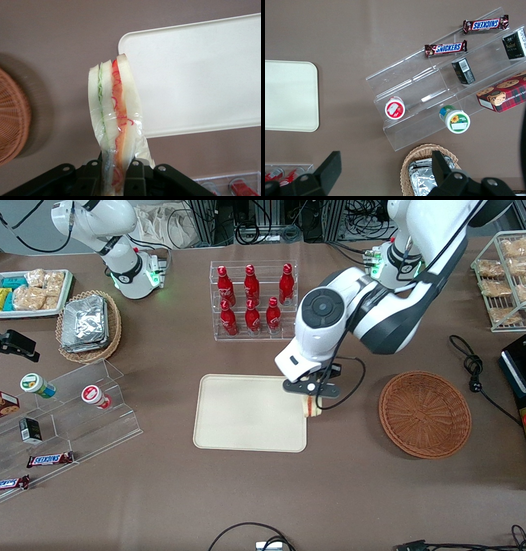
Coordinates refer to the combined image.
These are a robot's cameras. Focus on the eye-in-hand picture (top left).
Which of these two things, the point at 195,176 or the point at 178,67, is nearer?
the point at 178,67

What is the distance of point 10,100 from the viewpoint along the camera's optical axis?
0.41m

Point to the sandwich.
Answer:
[115,122]

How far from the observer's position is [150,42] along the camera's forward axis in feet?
1.24

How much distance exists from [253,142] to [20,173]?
0.67 metres

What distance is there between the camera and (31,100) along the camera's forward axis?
0.42 metres

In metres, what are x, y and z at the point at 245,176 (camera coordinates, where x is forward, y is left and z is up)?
(0.444, -0.323, -0.214)

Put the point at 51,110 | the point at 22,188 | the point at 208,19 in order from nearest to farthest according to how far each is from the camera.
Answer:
the point at 22,188 < the point at 208,19 < the point at 51,110

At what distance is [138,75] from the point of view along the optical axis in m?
0.40

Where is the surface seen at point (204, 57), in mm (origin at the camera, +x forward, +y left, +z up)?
(380, -177, 104)

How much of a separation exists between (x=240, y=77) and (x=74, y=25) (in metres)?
0.42

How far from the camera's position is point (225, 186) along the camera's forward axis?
1.484 feet

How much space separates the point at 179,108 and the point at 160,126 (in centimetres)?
6.9

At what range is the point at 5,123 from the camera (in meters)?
0.42

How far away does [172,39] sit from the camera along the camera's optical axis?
1.228ft

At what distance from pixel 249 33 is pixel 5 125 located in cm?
65.3

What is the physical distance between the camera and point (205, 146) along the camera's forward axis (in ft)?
1.41

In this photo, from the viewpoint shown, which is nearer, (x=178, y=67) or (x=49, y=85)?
(x=178, y=67)
